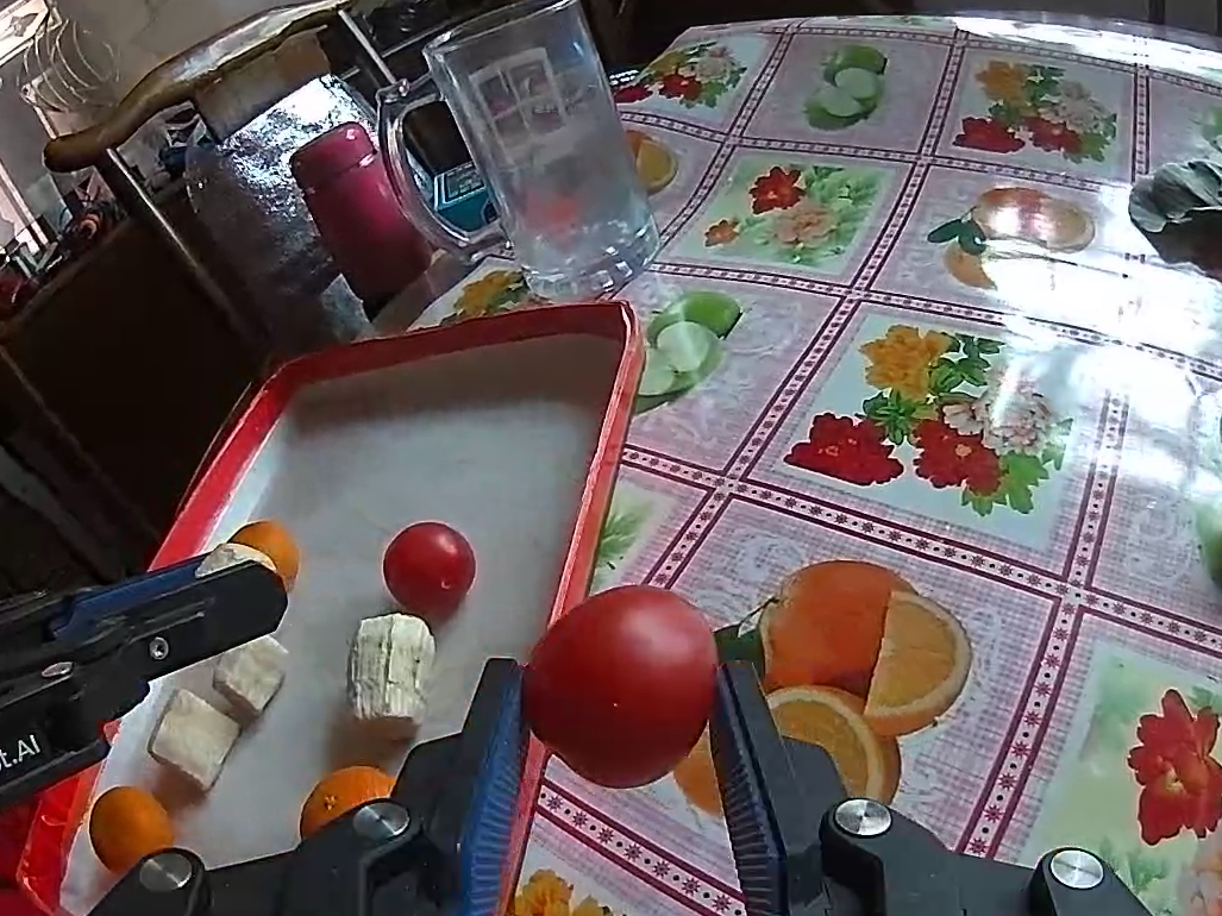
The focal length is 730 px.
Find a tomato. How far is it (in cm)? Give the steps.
Position in the image: (618, 684)
Opposite edges: (555, 753), (698, 611)
Size in the image = √((698 − 555)² + (753 − 611)²) = 202 px
Actual size ≈ 3.2 cm
Distance from the camera = focal length × actual size / size in the image = 730 × 3.2 / 202 = 11.6 cm
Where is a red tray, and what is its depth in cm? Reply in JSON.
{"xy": [248, 459], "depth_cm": 34.2}
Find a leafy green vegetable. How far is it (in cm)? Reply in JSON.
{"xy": [1213, 207], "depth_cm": 24.0}
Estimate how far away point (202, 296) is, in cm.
65.4
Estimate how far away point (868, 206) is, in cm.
34.9
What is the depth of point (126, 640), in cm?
13.2
